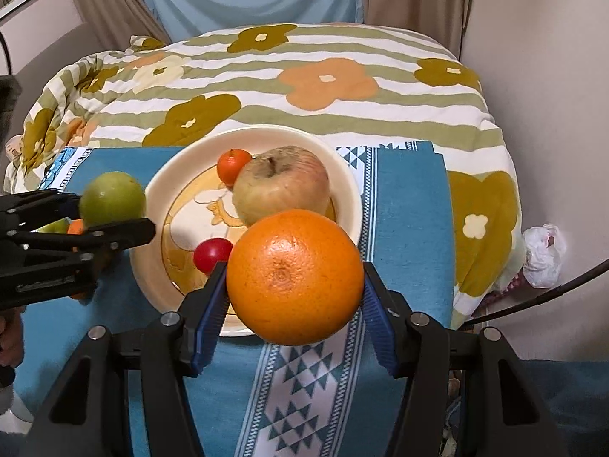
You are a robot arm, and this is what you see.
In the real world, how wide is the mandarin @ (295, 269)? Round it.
Around 0.05 meters across.

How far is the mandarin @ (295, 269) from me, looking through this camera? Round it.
Roughly 0.09 meters.

